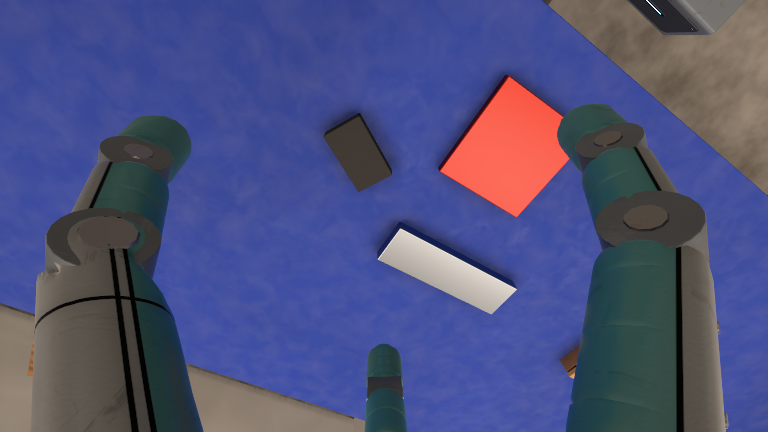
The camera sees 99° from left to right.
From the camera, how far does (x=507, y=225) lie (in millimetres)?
570

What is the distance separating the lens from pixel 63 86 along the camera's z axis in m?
0.446

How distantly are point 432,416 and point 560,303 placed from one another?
1.457 ft

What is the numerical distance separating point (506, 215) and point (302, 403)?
2.125m

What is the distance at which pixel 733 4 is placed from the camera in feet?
1.245

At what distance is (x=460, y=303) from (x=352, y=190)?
1.055ft

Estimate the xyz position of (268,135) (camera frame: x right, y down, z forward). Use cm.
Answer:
(-17.1, -11.9, 48.5)

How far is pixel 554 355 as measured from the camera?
2.418 ft

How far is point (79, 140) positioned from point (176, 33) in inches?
8.95

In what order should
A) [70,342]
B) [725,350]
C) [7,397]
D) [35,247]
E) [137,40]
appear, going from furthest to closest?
[7,397] > [725,350] > [35,247] > [137,40] > [70,342]

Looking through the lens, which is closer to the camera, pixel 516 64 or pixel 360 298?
pixel 516 64

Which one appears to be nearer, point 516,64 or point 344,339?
point 516,64

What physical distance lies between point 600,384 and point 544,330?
0.750 m

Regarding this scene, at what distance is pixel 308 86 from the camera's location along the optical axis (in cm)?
45.4

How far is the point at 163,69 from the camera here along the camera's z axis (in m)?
0.439

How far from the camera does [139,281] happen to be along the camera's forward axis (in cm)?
6.1

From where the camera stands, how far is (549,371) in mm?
763

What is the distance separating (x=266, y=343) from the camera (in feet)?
2.278

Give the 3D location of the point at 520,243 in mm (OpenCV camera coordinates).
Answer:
(245, 49, 589)

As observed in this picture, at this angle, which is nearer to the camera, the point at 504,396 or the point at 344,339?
the point at 344,339

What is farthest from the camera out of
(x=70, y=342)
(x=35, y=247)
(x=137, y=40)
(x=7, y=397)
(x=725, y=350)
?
(x=7, y=397)

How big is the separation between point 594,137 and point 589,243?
592 mm

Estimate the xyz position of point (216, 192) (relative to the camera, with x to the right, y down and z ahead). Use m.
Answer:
(-0.269, -0.038, 0.526)
